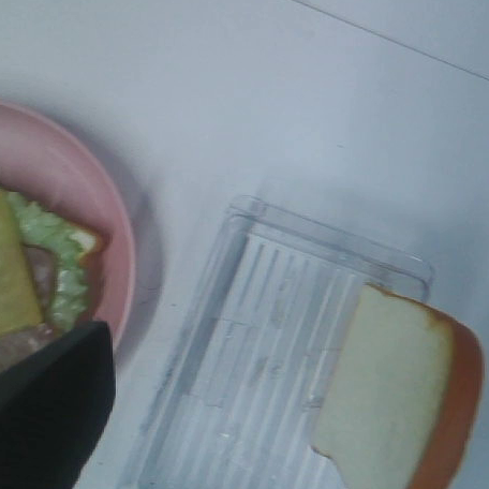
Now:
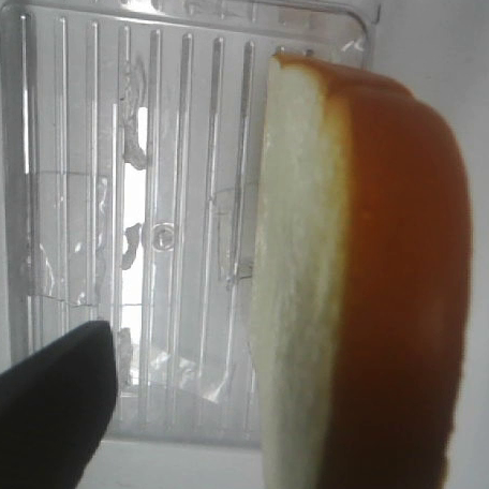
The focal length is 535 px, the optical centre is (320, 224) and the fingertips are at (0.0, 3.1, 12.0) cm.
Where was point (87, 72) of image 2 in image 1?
[266, 271]
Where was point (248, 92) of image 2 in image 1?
[344, 299]
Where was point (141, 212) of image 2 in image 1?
[269, 352]
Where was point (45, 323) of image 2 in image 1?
[186, 413]
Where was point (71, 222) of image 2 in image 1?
[227, 351]
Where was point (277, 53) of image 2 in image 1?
[367, 283]
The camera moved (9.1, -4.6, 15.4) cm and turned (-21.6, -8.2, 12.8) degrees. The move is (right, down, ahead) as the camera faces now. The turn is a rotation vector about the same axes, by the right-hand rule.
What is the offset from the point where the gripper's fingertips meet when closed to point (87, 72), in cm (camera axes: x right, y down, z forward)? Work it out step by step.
In image 1: (266, 271)
Lens distortion: small
Without the rotation = (266, 271) rotated by (21.6, 8.2, -12.8) degrees = (331, 69)
Parallax in x = 331 - 87 = 244 px
Pixels from centre = 331 - 320 = 11 px
Depth = (focal length · move right - pixels from centre · move ahead) / parallax = (535 · 9.1 - 11 · 15.4) / 244 = (4868.5 - 169.4) / 244 = 4699.1 / 244 = 19.3 cm
Right of the camera = (x - centre x) · depth / focal length = (87 - 320) · 19.3 / 535 = -8.4 cm
Down from the camera = (y - centre y) · depth / focal length = (72 - 224) · 19.3 / 535 = -5.5 cm
Offset = (right, down, depth) - fingertips = (-8.4, -5.5, 19.3) - (0.0, 3.1, 12.0) = (-8.4, -8.6, 7.3) cm
Would closing now pinch that exact spot? no
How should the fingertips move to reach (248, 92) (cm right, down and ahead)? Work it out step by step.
In image 1: (344, 299)
Lens distortion: small
Without the rotation = (344, 299) rotated by (21.6, 8.2, -12.8) degrees = (417, 79)
Parallax in x = 417 - 248 = 169 px
Pixels from centre = 417 - 320 = 97 px
Depth = (focal length · move right - pixels from centre · move ahead) / parallax = (535 · 9.1 - 97 · 15.4) / 169 = (4868.5 - 1493.8) / 169 = 3374.7 / 169 = 20.0 cm
Right of the camera = (x - centre x) · depth / focal length = (248 - 320) · 20.0 / 535 = -2.7 cm
Down from the camera = (y - centre y) · depth / focal length = (92 - 224) · 20.0 / 535 = -4.9 cm
Offset = (right, down, depth) - fingertips = (-2.7, -4.9, 20.0) - (0.0, 3.1, 12.0) = (-2.7, -8.0, 8.0) cm
Would closing now pinch that exact spot? no
